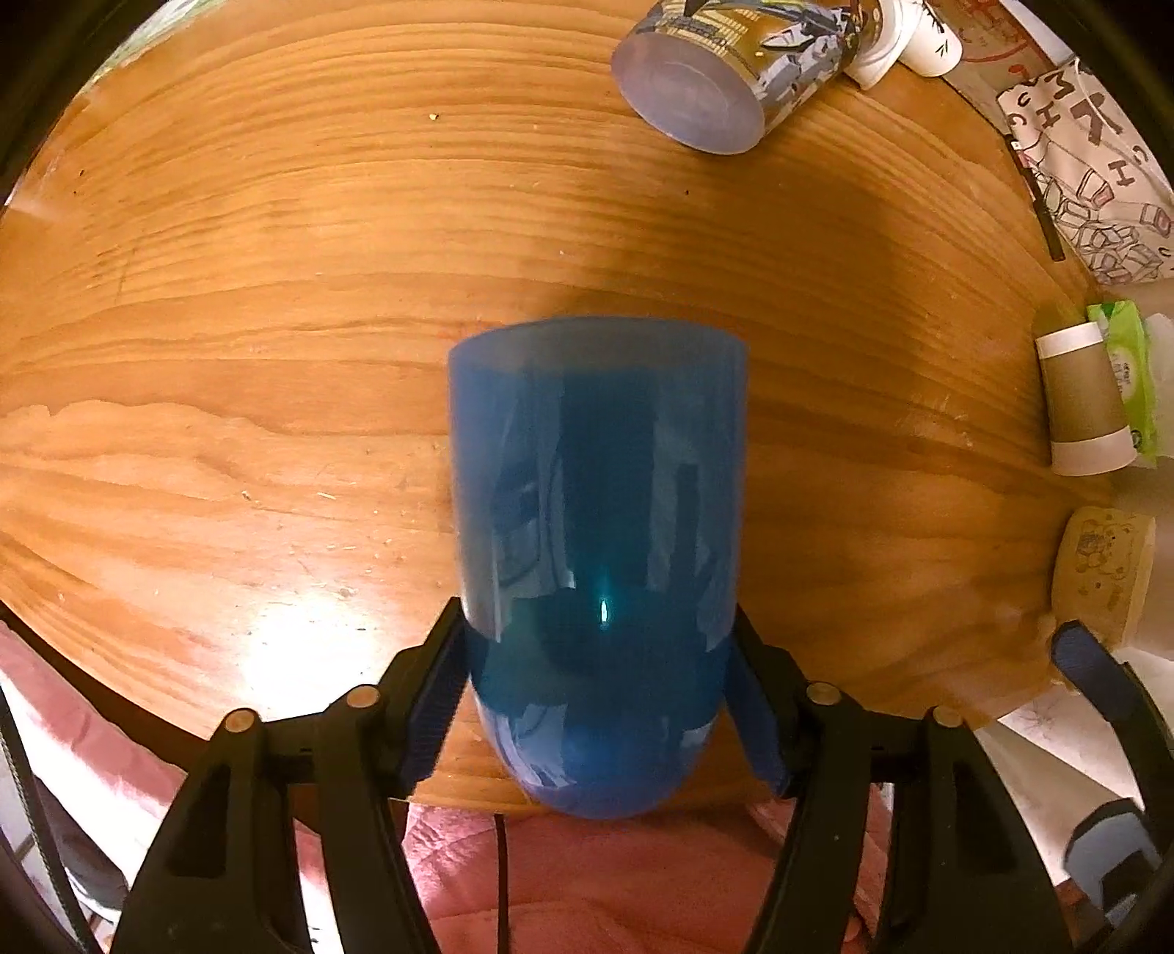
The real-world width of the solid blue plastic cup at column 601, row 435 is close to 53 mm.
